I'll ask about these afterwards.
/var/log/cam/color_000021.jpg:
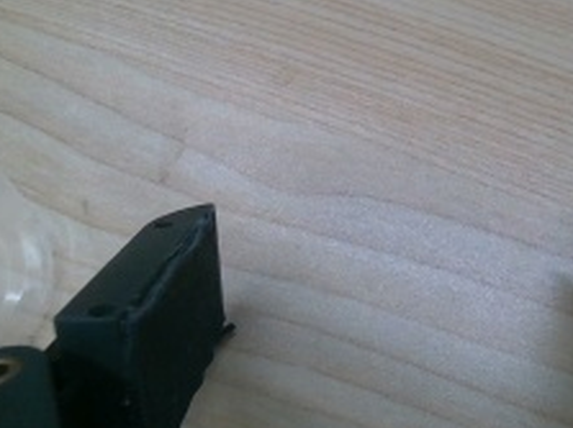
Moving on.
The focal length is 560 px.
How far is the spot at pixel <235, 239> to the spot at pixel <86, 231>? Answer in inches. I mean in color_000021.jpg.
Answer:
around 1.2 inches
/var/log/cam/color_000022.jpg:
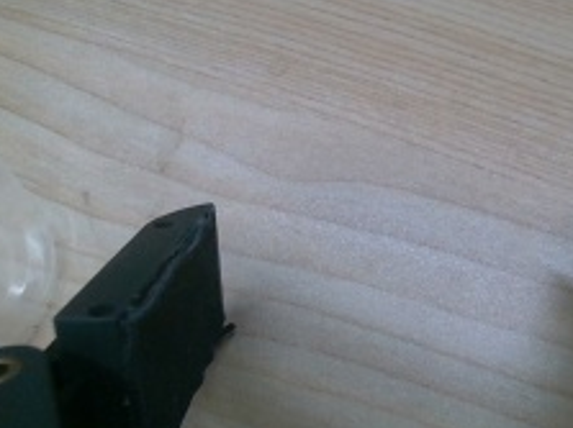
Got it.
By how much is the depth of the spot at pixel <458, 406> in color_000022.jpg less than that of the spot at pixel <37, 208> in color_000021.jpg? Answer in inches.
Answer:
1.2 inches
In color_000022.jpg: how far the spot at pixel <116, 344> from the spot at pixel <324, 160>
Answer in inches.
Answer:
around 2.7 inches
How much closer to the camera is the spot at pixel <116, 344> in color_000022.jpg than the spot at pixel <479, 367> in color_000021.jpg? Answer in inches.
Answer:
1.3 inches
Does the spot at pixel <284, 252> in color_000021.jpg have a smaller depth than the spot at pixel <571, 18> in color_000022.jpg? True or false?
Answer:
true
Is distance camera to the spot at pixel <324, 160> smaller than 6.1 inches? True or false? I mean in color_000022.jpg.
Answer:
true
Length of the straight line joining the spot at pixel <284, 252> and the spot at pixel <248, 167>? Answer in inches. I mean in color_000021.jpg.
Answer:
around 0.9 inches
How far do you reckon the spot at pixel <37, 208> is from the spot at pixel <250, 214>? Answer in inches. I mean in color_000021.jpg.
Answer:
around 1.8 inches
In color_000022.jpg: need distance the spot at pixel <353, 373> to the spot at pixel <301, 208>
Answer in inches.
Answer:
around 1.4 inches
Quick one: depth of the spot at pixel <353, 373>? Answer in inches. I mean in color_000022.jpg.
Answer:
around 3.9 inches
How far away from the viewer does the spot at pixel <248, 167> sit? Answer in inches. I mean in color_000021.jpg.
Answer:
around 4.8 inches
